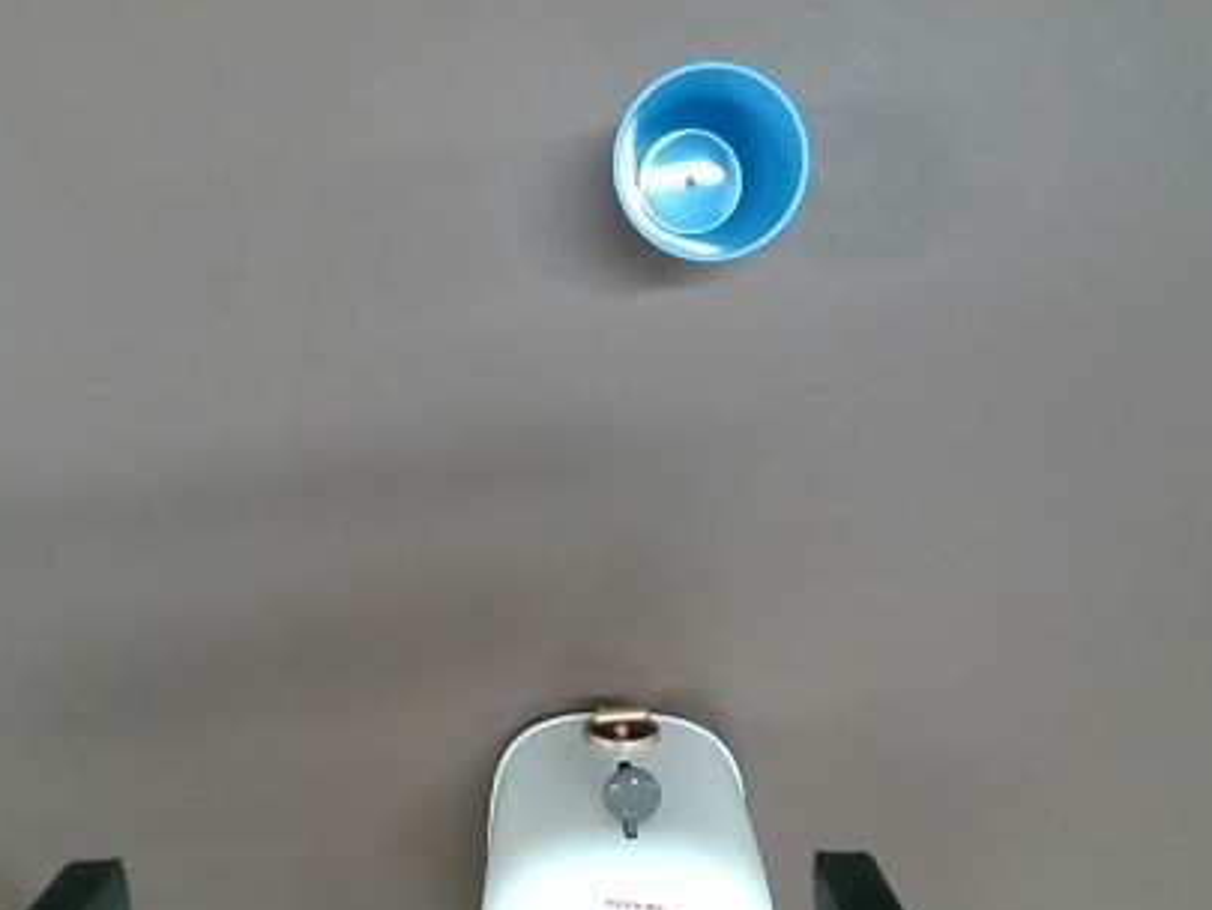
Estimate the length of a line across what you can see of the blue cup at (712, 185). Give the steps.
True span ≈ 9.0 cm
Opposite edges: (712, 64), (712, 261)
Span in the image = 261 - 64 = 197 px
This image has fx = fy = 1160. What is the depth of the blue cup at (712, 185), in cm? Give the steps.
Distance from the camera = focal length × true span / span in the image = 1160 × 9.0 / 197 = 53.0 cm
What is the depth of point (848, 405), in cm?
60.7
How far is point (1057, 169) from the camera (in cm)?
58.3
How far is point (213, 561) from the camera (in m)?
0.634
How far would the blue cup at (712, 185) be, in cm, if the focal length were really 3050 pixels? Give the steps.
Distance from the camera = focal length × true span / span in the image = 3050 × 9.0 / 197 = 139.3 cm
